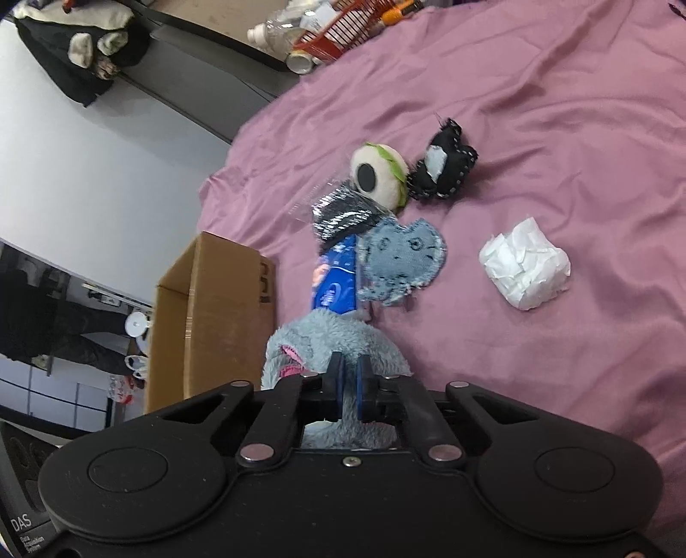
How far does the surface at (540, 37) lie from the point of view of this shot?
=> 0.200m
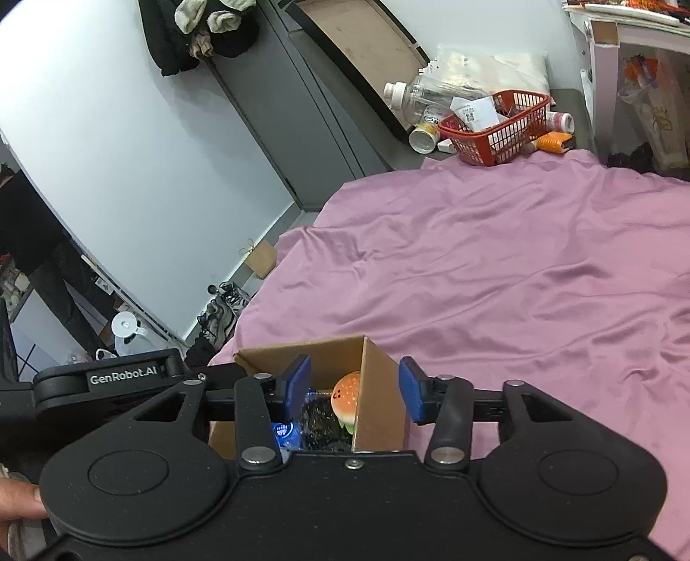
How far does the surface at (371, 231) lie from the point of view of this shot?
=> 0.454m
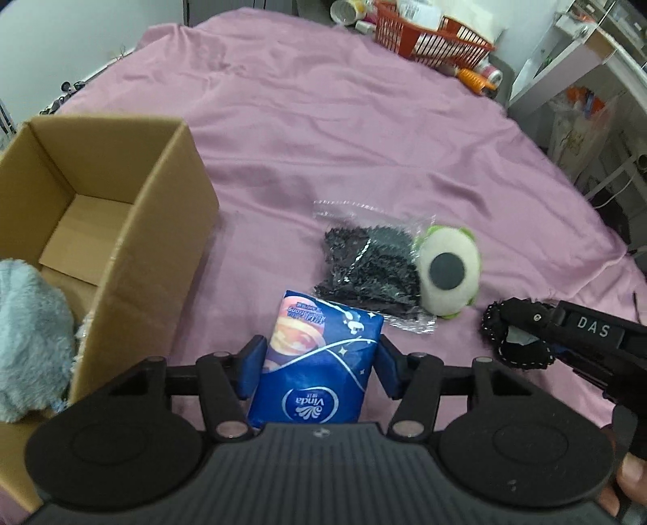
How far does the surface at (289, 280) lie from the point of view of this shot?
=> 0.195m
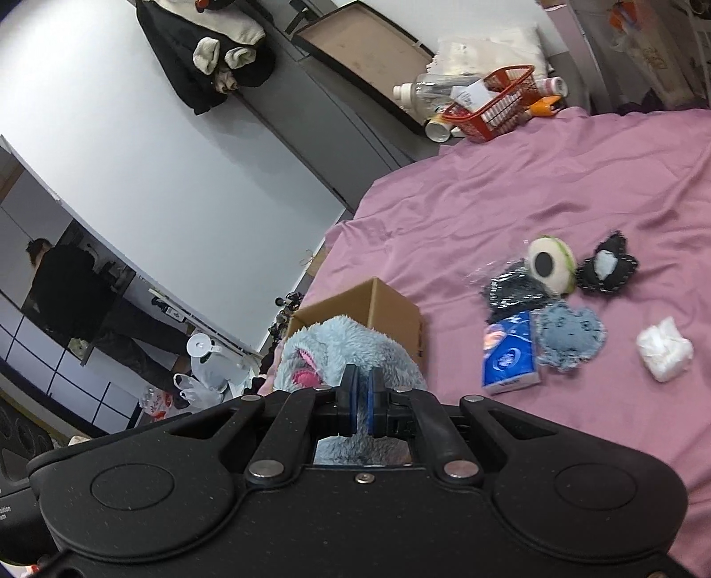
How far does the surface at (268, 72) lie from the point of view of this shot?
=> 1.075m
